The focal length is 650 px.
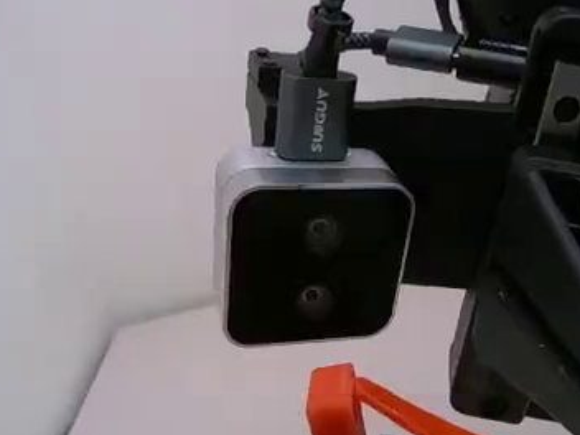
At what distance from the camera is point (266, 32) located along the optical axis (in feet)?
2.751

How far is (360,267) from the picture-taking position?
0.147 metres

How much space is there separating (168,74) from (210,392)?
1.325 ft

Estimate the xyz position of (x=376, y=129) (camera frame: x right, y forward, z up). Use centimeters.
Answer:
(2.1, 15.3, 2.1)

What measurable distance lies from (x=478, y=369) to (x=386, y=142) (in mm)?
60

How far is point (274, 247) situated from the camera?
0.142 meters

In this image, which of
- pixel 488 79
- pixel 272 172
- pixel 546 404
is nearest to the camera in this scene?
pixel 546 404

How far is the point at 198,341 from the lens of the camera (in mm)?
874

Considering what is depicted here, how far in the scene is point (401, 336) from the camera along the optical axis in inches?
29.54

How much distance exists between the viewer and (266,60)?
162 millimetres

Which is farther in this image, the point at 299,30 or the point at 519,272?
the point at 299,30

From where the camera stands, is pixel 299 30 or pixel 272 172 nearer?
pixel 272 172

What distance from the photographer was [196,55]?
847mm

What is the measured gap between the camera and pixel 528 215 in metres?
0.123

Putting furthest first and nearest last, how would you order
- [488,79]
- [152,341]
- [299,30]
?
[152,341], [299,30], [488,79]

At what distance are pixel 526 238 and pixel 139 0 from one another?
78.3 centimetres

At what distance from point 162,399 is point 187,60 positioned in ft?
1.385

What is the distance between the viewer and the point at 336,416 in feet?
0.229

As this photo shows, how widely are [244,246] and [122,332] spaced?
0.872 m

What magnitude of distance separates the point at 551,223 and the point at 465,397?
6.2 cm

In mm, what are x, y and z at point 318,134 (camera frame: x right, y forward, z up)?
(7, 142, 18)

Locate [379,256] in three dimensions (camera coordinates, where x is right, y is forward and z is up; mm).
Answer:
(21, 147, -9)

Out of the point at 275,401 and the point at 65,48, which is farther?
the point at 65,48
